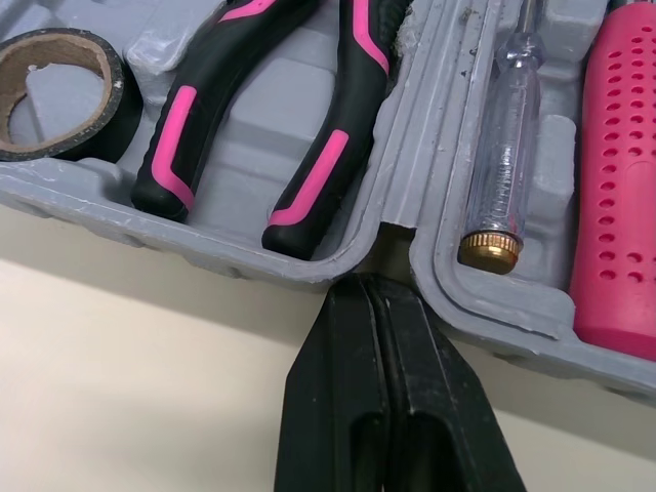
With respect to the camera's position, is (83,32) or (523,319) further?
(83,32)

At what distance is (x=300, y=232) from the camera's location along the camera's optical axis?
85 millimetres

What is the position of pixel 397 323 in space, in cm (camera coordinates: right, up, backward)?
(1.2, -1.4, -7.4)

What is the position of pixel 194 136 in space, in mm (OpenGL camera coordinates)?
(-32, 26, -97)

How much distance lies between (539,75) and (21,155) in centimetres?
13.9

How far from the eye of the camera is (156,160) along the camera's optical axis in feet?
0.293

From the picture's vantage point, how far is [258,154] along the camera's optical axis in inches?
4.20

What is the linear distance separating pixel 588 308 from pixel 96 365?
0.109 meters

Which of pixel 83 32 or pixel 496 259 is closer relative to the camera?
pixel 496 259

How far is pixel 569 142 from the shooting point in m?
0.103

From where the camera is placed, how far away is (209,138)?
0.103 m

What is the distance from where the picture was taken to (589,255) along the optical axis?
0.293ft

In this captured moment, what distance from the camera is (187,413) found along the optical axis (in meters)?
0.089

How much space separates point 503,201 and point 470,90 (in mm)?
28

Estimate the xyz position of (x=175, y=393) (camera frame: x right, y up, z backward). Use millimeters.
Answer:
(-34, -33, -90)

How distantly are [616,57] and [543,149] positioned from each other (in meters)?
0.035

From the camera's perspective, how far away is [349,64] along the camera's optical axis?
0.104 meters

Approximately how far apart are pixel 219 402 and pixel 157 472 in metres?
0.018

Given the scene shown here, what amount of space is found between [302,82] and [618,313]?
0.093 metres

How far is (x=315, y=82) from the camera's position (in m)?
0.110
